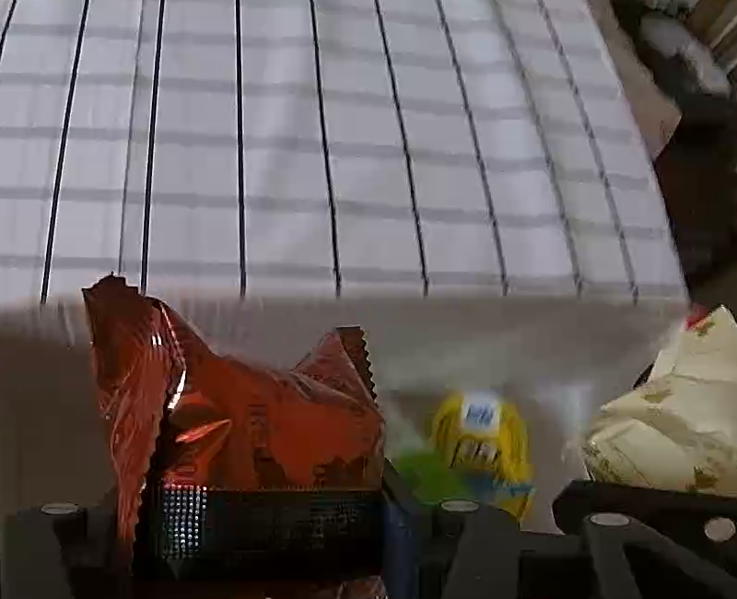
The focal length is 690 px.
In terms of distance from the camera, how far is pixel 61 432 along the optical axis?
0.27m

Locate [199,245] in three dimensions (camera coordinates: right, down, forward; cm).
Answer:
(-8.1, -2.6, 32.7)

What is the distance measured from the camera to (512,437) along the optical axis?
1.026ft

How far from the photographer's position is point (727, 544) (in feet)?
0.39

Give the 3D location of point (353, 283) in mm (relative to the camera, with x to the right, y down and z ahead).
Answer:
(-7, -8, 343)

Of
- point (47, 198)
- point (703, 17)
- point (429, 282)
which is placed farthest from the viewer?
point (703, 17)

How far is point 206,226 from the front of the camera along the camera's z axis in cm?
33.2

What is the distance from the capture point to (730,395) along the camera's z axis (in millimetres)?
156

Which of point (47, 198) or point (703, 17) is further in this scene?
point (703, 17)

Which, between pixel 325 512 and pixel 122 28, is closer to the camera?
pixel 325 512

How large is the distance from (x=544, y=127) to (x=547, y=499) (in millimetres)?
233

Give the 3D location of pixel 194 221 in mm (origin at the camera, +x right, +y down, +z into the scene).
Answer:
(-85, -39, 331)

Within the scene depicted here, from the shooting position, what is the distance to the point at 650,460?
0.15 meters

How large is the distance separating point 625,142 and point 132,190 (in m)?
0.33

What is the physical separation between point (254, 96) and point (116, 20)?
0.325 feet

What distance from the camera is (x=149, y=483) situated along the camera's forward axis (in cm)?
9.6

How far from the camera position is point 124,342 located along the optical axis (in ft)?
0.36

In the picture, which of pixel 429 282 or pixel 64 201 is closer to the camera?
pixel 64 201

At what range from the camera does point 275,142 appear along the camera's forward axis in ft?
1.19

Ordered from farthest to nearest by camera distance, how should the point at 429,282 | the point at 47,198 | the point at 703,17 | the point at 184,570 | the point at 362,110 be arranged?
1. the point at 703,17
2. the point at 362,110
3. the point at 429,282
4. the point at 47,198
5. the point at 184,570

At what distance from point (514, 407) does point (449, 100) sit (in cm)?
19.4

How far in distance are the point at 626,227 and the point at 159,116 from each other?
288 mm

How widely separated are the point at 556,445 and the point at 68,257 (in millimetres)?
257
